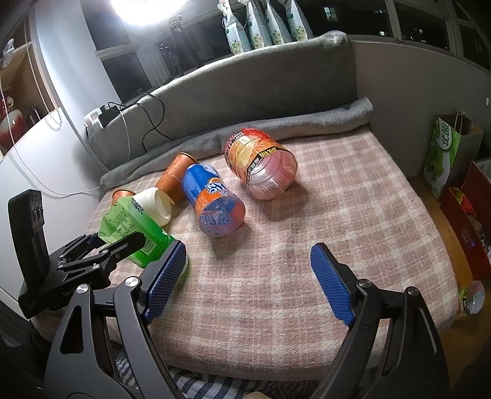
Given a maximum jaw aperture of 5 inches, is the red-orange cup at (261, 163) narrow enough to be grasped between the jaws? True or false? true
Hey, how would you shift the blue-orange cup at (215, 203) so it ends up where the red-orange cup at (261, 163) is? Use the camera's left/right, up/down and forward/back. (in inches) right: 2.2 inches / up: 2.0 inches / forward: 0.4 inches
